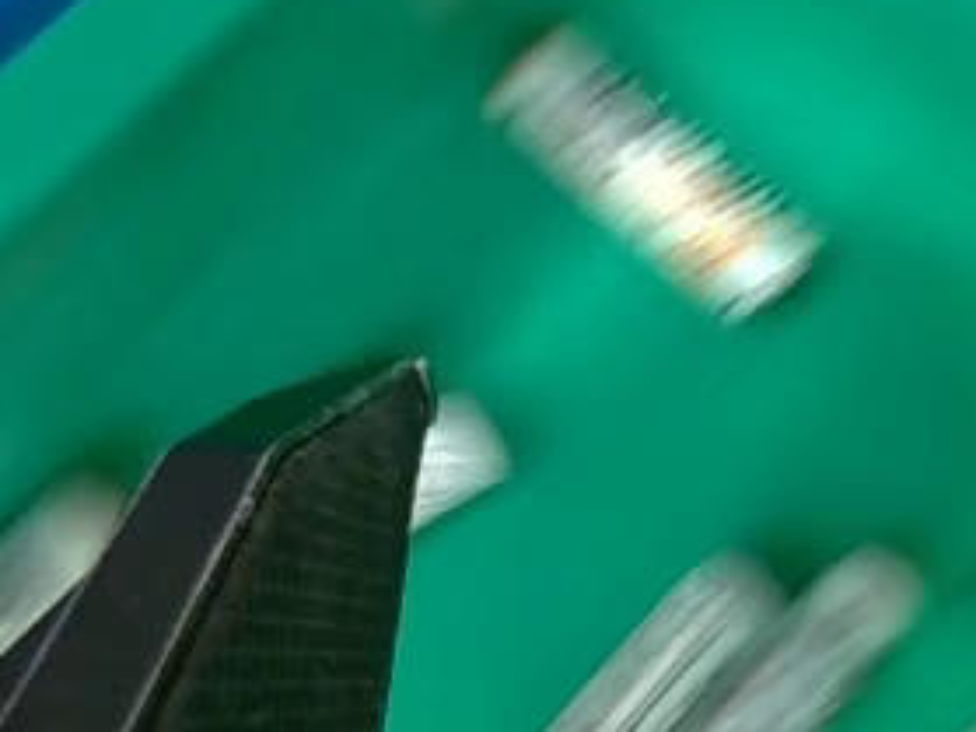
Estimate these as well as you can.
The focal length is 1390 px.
How long would the batteries be if I held it up to a ruler (mm)? Digits only.
53
How wide does the hand have to open to take the batteries (mm)? Digits only.
20
How far off is the batteries from whoever took this picture (mm)? Digits only.
206
